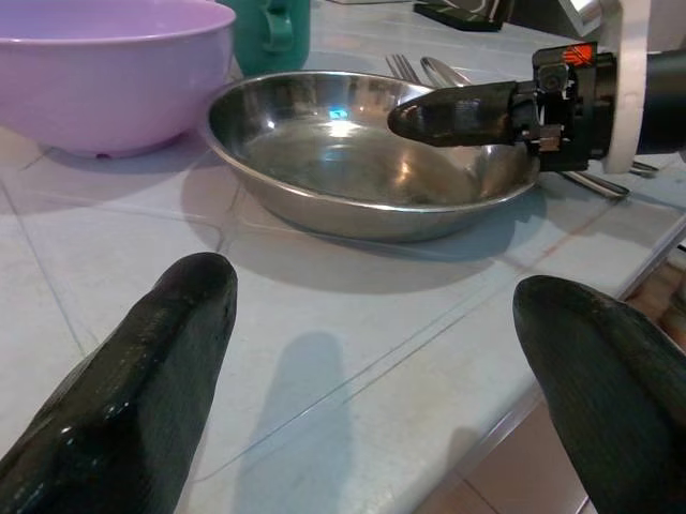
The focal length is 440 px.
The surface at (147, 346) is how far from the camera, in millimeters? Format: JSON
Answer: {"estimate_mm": 63}
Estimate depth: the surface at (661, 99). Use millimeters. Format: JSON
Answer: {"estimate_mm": 186}
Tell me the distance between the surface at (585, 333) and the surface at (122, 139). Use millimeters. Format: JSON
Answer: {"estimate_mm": 212}
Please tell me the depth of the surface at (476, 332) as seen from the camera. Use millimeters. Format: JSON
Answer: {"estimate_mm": 157}
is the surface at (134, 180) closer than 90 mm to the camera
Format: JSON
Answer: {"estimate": false}
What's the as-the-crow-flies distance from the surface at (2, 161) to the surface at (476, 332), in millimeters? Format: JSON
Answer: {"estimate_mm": 244}
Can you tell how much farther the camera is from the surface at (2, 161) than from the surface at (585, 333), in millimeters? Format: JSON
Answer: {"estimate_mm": 147}
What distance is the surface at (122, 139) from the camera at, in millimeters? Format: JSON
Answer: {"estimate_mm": 209}
